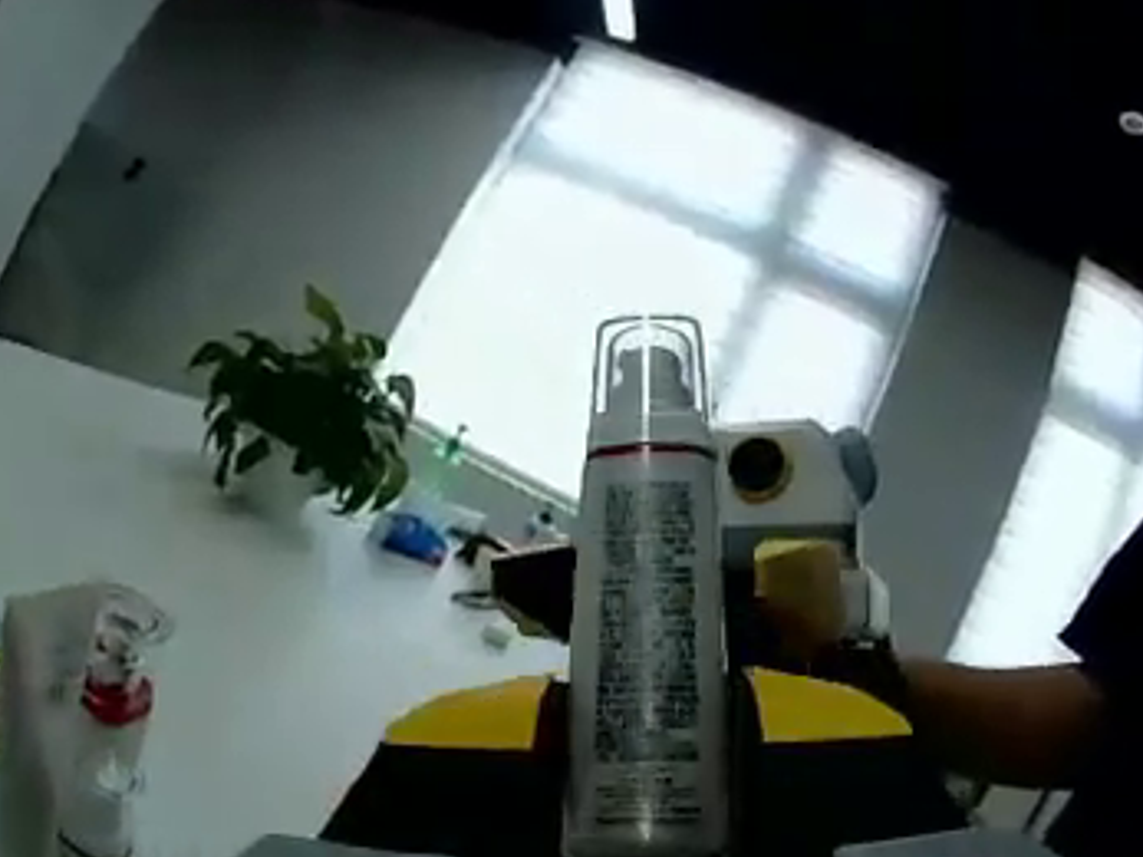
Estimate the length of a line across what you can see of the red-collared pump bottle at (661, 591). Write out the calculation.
Physical size ≈ 2.5 cm
Endpoints: (578, 591), (719, 591)
Size in pixels = 719 - 578 = 141 px
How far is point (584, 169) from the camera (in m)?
2.774
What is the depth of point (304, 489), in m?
1.023
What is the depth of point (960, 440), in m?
2.373
